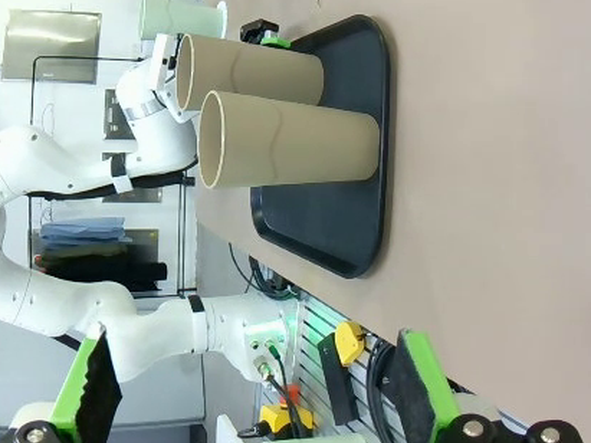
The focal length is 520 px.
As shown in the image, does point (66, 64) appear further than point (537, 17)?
Yes

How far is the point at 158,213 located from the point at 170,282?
1.947ft

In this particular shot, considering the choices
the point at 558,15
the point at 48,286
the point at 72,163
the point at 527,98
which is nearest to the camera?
the point at 558,15

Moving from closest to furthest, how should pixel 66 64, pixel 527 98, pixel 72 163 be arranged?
pixel 527 98, pixel 72 163, pixel 66 64

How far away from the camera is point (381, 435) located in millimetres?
713

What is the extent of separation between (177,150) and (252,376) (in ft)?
1.558

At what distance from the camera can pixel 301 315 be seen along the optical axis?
98.0 centimetres

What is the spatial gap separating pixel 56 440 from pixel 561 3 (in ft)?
1.137

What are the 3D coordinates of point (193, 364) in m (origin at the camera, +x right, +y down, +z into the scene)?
(-0.977, 1.406, 4.932)

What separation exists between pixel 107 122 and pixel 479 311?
421.6 centimetres

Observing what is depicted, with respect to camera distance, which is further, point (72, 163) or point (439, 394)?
point (72, 163)

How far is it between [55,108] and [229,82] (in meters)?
3.976

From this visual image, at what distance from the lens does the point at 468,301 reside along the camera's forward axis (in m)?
0.385

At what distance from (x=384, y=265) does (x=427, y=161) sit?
0.366 feet

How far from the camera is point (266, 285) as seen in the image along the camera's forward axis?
1.038 meters

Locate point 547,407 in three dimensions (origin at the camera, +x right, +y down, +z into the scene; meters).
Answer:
(0.169, 0.123, 0.307)

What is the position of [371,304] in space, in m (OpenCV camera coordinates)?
(0.075, 0.081, 0.507)

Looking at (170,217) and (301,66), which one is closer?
(301,66)

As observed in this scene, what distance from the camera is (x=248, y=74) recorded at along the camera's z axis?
21.64 inches

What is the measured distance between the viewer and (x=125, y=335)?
0.905 m

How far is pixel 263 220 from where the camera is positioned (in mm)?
752

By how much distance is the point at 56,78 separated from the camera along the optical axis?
392.4cm

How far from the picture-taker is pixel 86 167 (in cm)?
81.8
